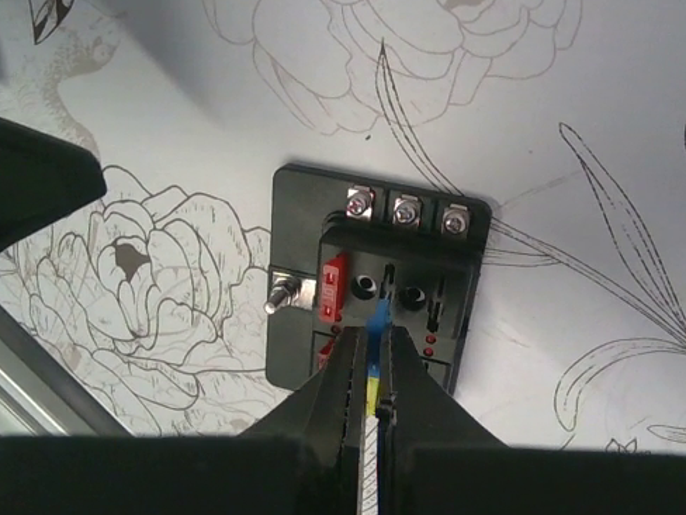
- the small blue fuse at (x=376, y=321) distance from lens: 0.143 metres
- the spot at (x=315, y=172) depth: 0.178 metres
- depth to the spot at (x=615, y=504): 0.030 metres
